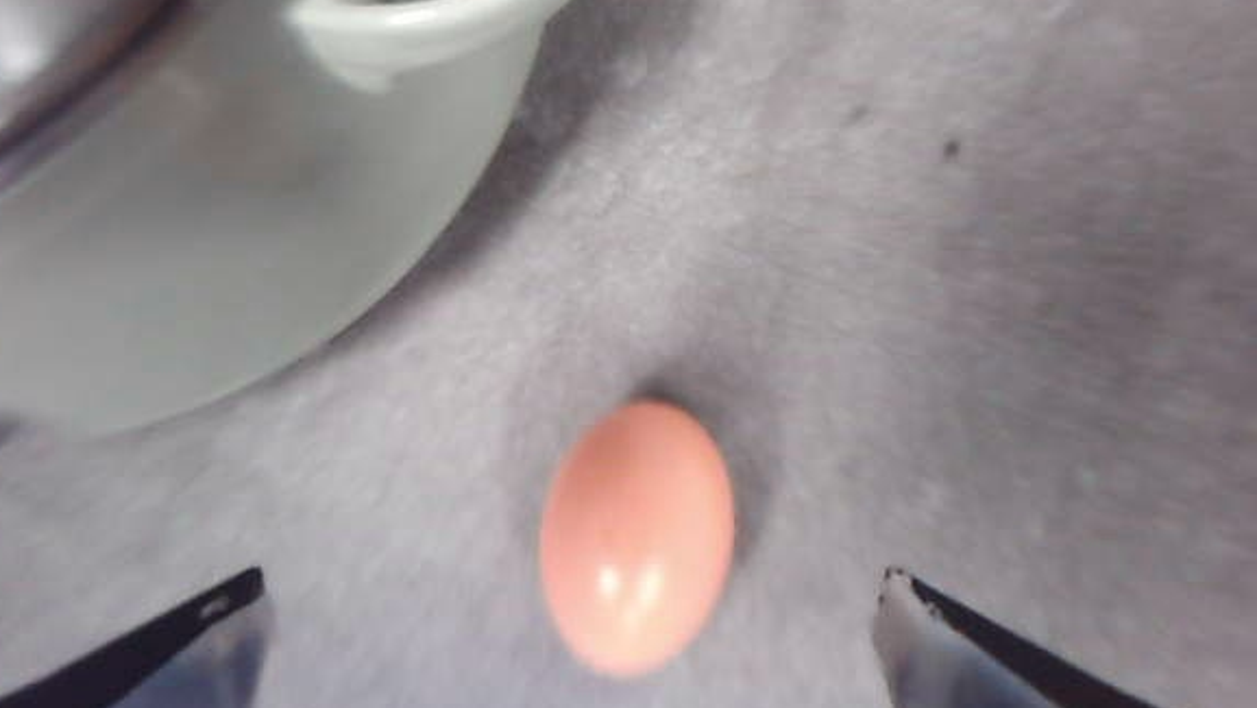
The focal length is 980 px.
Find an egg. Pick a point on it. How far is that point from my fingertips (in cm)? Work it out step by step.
Where the fingertips would meet: at (576, 593), depth ≈ 13.4 cm
Egg: at (639, 506), depth ≈ 21.2 cm
Forward = object depth − fingertip depth = 21.2 − 13.4 = 7.8 cm
Right of the fingertips ≈ 1.4 cm
Down from the fingertips ≈ -0.4 cm
Straight-line distance = √(forward² + right² + down²) = √(7.8² + 1.4² + (-0.4)²) = 7.9 cm
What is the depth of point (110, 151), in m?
0.135
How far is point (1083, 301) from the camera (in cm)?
23.8
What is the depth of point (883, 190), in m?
0.246
